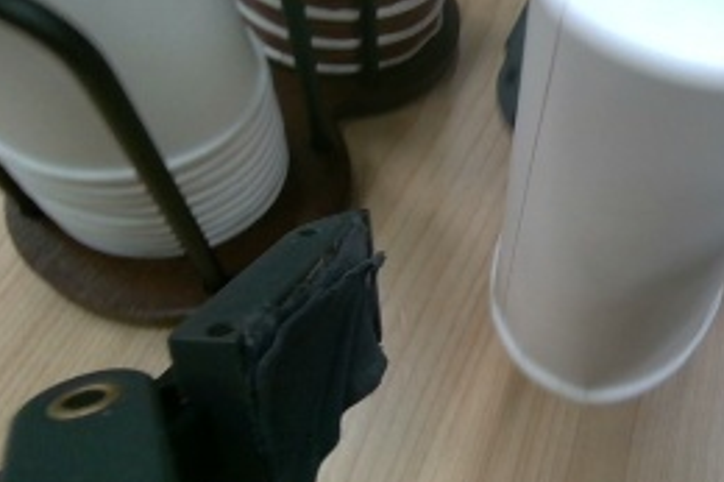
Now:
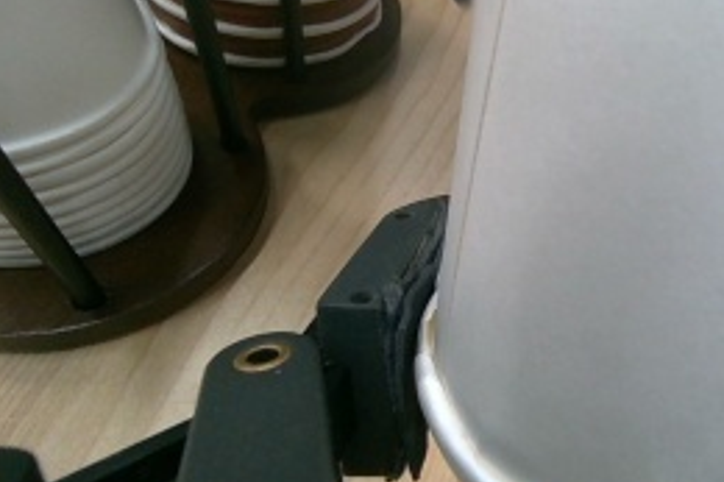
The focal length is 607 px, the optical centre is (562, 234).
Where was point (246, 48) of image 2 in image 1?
[329, 58]
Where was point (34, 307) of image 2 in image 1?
[176, 291]
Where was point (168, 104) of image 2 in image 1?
[273, 117]
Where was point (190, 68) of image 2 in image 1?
[288, 81]
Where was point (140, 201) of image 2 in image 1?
[253, 201]
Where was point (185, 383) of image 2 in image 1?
hidden
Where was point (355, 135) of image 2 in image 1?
[423, 132]
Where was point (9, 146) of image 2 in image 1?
[169, 164]
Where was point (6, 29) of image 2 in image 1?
[167, 72]
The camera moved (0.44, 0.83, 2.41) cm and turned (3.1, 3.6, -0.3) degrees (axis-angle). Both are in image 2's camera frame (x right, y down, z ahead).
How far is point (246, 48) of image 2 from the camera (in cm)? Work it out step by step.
In image 1: (329, 58)
Lens distortion: small
With the camera's turn undone = (329, 58) rotated by (-3.1, -3.6, 0.3) degrees = (289, 88)
Disparity in x = 289 − 246 = 43 px
Pixels from centre = 289 − 562 = -273 px
Depth = (focal length × move right − pixels from centre × move ahead) ÷ disparity = (607 × 0.44 − (-273) × 2.41) ÷ 43 = (267.08 − (-657.93)) ÷ 43 = 925.01 ÷ 43 = 21.5 cm
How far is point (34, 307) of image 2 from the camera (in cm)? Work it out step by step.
In image 1: (176, 291)
Lens distortion: small
With the camera's turn undone = (176, 291) rotated by (-3.1, -3.6, 0.3) degrees = (117, 325)
Disparity in x = 117 − 34 = 83 px
Pixels from centre = 117 − 562 = -445 px
Depth = (focal length × move right − pixels from centre × move ahead) ÷ disparity = (607 × 0.44 − (-445) × 2.41) ÷ 83 = (267.08 − (-1072.45)) ÷ 83 = 1339.53 ÷ 83 = 16.1 cm
